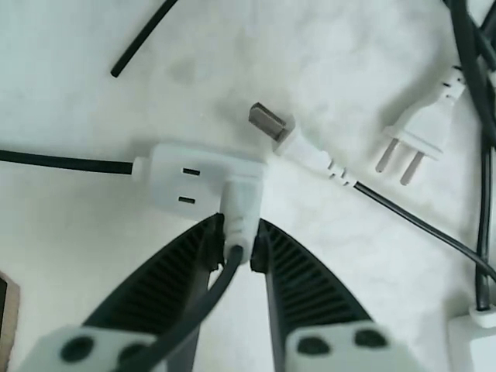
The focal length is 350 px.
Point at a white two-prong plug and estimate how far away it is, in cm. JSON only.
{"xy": [421, 128], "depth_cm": 14.1}
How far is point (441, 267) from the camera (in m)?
0.168
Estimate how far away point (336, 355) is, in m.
0.071
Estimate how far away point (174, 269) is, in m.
0.102
